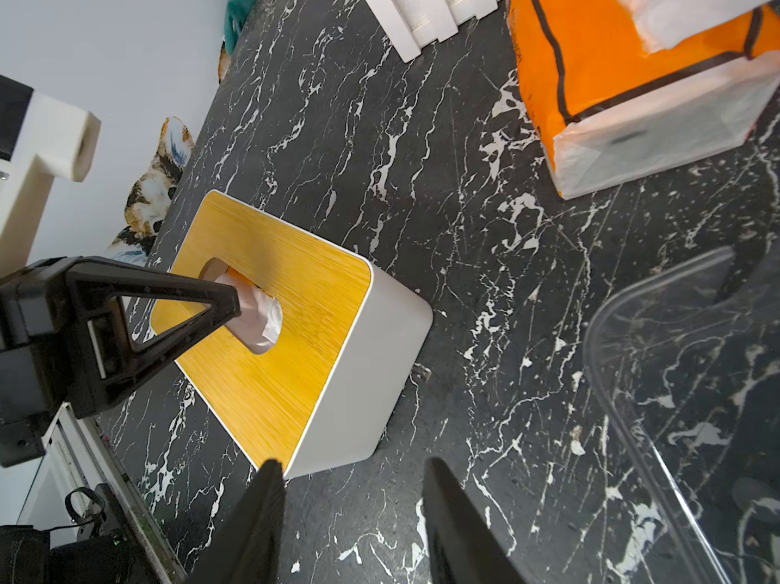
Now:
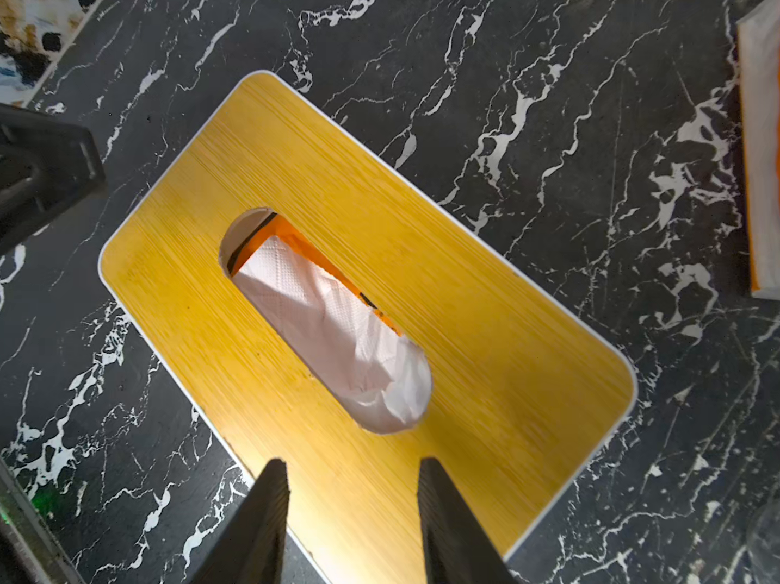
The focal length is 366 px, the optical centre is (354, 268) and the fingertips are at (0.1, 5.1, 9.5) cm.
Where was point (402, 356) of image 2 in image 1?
[271, 307]
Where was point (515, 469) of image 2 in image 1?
[319, 344]
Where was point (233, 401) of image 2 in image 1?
[215, 382]
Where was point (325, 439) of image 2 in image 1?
[242, 370]
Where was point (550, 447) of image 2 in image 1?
[334, 325]
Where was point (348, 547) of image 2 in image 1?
[253, 428]
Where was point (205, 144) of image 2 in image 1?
[189, 238]
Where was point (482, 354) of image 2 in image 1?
[303, 288]
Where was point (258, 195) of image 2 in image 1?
[209, 253]
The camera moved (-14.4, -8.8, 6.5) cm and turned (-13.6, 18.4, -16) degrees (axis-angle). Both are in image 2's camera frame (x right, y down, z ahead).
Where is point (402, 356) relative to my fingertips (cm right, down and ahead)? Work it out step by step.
In image 1: (271, 307)
Lens distortion: small
Corrected for the turn = (271, 307) rotated by (13.6, -18.4, 16) degrees = (136, 173)
Disparity in x = 136 - 402 = -266 px
Pixels from centre = 136 - 354 = -218 px
Depth = (focal length * move right - pixels from centre * move ahead) / disparity = (366 * (-14.4) - (-218) * 6.5) / (-266) = (-5270.4 - (-1417)) / (-266) = -3853.4 / (-266) = 14.5 cm
Right of the camera: about 1.9 cm
Down from the camera: about 3.2 cm
Offset = (right, down, depth) - fingertips = (1.9, 3.2, 14.5) - (0.1, 5.1, 9.5) = (1.8, -1.9, 5.0) cm
Is that point where the fingertips would close? no
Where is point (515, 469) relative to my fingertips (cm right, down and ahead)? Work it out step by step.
In image 1: (319, 344)
Lens distortion: small
Corrected for the turn = (319, 344) rotated by (13.6, -18.4, 16) degrees = (186, 228)
Disparity in x = 186 - 515 = -329 px
Pixels from centre = 186 - 354 = -168 px
Depth = (focal length * move right - pixels from centre * move ahead) / disparity = (366 * (-14.4) - (-168) * 6.5) / (-329) = (-5270.4 - (-1092)) / (-329) = -4178.4 / (-329) = 12.7 cm
Right of the camera: about 5.6 cm
Down from the camera: about 6.5 cm
Offset = (right, down, depth) - fingertips = (5.6, 6.5, 12.7) - (0.1, 5.1, 9.5) = (5.5, 1.4, 3.2) cm
Is that point where the fingertips would close? no
